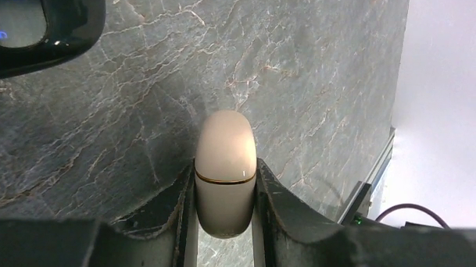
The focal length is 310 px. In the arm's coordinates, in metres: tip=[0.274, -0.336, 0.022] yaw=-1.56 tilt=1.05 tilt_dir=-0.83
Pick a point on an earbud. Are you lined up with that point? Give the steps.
Earbud: at (227, 156)
Where the gripper would land if lowered straight down: (202, 159)
Offset right in the image ≈ -0.026 m (measured parallel to the ground, though from here the point appears right of the landing spot)
Offset up in the image ≈ 0.017 m
Image right, in the arm's axes = (cos(yaw), sin(yaw)) = (cos(-1.56), sin(-1.56)) = (0.011, -1.000)
Image up, in the arm's axes = (-sin(yaw), cos(yaw)) = (1.000, 0.011)
Move = offset right × image right + offset up × image up = -0.026 × (0.011, -1.000) + 0.017 × (1.000, 0.011) = (0.017, 0.026) m
Target = tip + move = (0.274, -0.336) + (0.017, 0.026) = (0.291, -0.310) m
Distance to move = √(0.017² + 0.026²) = 0.031 m
Lined up (within 0.02 m)? 0.031 ≥ 0.02, so no
